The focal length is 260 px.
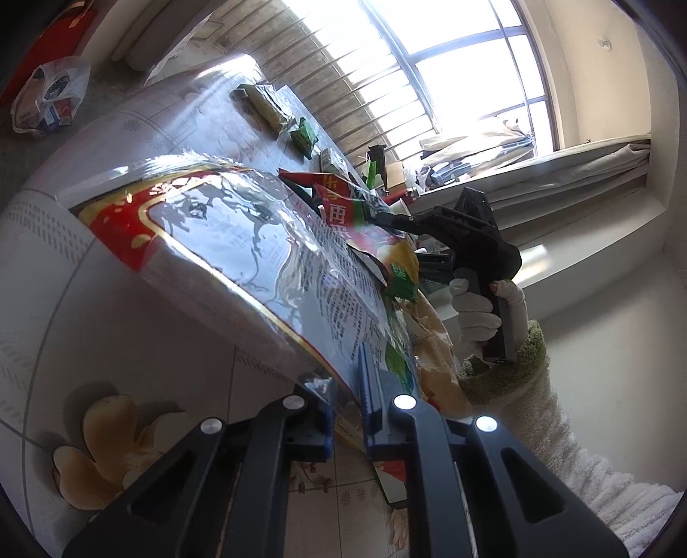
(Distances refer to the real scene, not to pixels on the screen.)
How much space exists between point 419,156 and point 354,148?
548mm

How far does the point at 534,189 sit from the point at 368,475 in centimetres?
153.5

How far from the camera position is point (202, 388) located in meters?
0.116

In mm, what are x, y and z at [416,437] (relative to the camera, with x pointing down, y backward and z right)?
(41, -62, 20)

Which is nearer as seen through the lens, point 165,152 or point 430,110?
point 165,152

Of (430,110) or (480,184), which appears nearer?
(480,184)

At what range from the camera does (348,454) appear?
0.197 metres

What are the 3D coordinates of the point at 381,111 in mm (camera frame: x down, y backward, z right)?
(-1419, -1759, 308)

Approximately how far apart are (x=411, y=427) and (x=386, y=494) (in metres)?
0.225

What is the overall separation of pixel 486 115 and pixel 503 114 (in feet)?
0.535

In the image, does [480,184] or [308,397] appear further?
[480,184]

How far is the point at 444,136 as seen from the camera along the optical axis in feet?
5.682

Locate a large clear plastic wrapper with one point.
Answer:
(223, 241)

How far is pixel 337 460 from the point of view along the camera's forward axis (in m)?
0.183

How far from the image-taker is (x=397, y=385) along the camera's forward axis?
0.094 m

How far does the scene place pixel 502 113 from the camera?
5.204ft

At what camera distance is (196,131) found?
175 mm

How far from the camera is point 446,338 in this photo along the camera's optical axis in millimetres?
362
